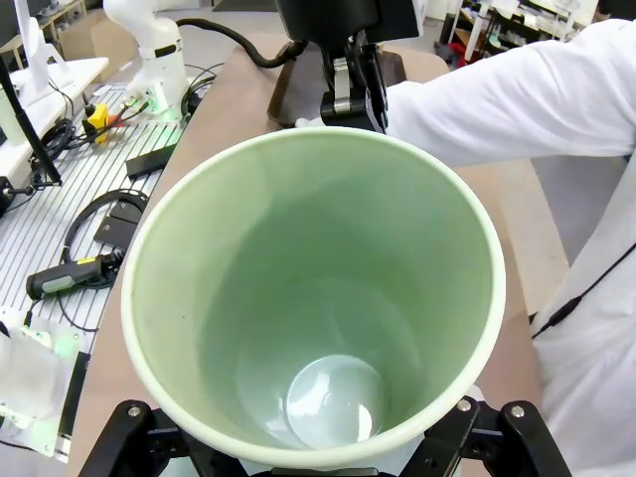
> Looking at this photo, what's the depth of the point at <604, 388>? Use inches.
11.8 inches.
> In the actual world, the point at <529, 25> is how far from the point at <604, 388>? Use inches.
116.4 inches.
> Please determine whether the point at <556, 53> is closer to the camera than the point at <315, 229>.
Nope.
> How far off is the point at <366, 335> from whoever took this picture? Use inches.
6.7 inches.
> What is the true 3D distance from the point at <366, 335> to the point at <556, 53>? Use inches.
13.0 inches.
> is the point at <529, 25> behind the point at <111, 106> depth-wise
Yep.
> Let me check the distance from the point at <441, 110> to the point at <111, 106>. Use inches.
38.0 inches.
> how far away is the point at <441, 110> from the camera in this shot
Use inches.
13.5 inches.
